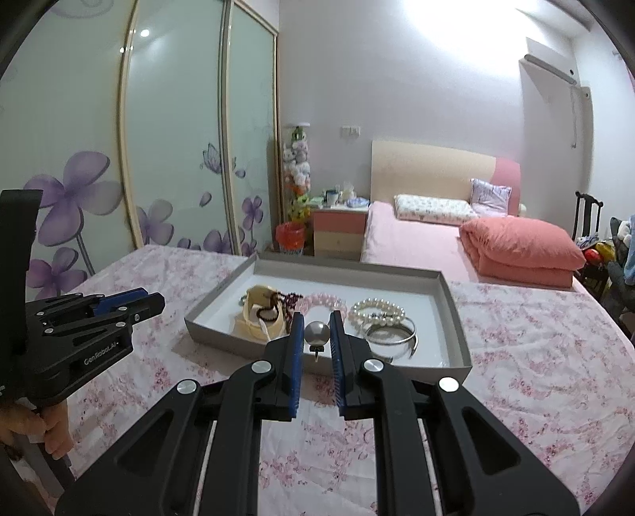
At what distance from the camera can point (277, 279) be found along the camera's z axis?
1.357 feet

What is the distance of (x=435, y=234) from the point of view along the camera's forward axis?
144.5 centimetres

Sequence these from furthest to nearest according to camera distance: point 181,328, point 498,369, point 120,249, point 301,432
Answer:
point 120,249, point 181,328, point 498,369, point 301,432

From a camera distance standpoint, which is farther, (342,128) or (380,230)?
(342,128)

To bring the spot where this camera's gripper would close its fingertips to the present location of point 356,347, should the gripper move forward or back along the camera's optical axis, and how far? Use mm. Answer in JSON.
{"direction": "back", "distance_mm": 37}

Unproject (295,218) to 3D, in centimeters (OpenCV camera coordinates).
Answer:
(-19.9, -35.0, 218.2)

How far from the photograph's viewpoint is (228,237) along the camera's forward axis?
5.400 feet

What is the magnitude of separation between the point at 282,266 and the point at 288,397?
1.184ft

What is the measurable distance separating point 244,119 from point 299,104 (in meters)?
0.68

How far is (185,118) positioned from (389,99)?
5.471ft

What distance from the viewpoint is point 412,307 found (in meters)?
0.33

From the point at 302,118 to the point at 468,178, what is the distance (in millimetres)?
1603

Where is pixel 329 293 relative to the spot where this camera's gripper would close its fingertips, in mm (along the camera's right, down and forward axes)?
(17, 19, 244)

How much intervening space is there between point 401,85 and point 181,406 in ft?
7.82

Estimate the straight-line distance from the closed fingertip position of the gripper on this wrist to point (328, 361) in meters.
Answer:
0.11

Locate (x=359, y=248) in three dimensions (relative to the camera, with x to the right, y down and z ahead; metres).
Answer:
(0.352, -0.077, 2.013)

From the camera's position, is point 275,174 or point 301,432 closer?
point 301,432

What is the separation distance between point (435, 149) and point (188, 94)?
1.91 metres

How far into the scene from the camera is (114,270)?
440mm

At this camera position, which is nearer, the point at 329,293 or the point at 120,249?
the point at 329,293

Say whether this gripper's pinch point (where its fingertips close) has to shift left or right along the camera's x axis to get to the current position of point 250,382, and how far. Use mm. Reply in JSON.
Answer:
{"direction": "left", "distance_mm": 22}

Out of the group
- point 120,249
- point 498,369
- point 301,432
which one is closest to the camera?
point 301,432

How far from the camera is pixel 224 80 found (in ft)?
3.93

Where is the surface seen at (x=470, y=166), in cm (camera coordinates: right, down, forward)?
(134.5, -80.8, 174.3)

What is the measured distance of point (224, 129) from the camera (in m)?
1.35

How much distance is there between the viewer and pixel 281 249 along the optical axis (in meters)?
2.10

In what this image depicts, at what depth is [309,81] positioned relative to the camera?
1.85 m
